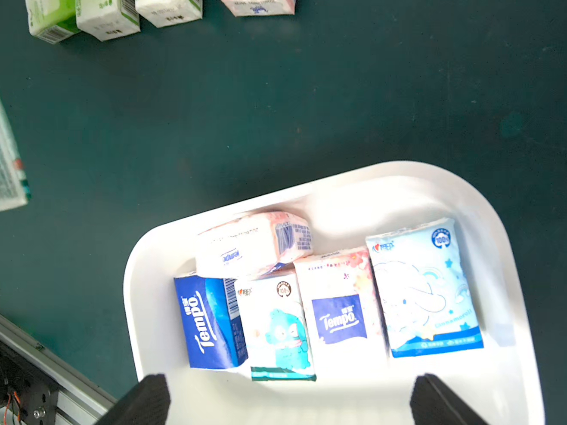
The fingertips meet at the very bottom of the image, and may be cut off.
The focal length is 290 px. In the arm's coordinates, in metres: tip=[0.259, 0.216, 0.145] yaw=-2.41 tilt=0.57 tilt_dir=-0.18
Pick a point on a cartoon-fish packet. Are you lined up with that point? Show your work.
Cartoon-fish packet: at (270, 305)
Spot straight below the gripper: (344, 312)
Gap right in the image ≈ -0.053 m
Gap up in the image ≈ -0.001 m
Image right, in the arm's axes = (cos(yaw), sin(yaw)) = (cos(-2.41), sin(-2.41)) = (-0.744, -0.668)
Image up, in the arm's axes = (-sin(yaw), cos(yaw)) = (0.668, -0.744)
Move = gap right · image right + gap up · image up = -0.053 · (-0.744, -0.668) + (-0.001) · (0.668, -0.744) = (0.039, 0.036) m
New position = tip + move = (0.259, 0.216) + (0.039, 0.036) = (0.298, 0.252) m
Distance to move = √(0.039² + 0.036²) = 0.053 m
Lined up (within 0.02 m)? 0.053 ≥ 0.02, so no
